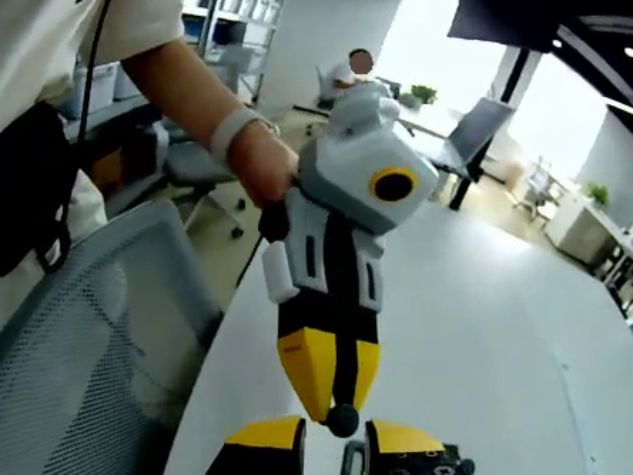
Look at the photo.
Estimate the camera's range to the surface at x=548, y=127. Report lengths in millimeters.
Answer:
~3526 mm
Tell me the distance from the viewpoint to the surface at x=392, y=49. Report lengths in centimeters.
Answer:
~345.3 cm
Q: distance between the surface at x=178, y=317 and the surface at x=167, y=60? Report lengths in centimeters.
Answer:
~28.7 cm
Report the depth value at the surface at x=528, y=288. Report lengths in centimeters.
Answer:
~58.0 cm
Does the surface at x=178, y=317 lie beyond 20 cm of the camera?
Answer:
yes
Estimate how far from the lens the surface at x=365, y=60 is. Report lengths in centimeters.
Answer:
~302.5 cm
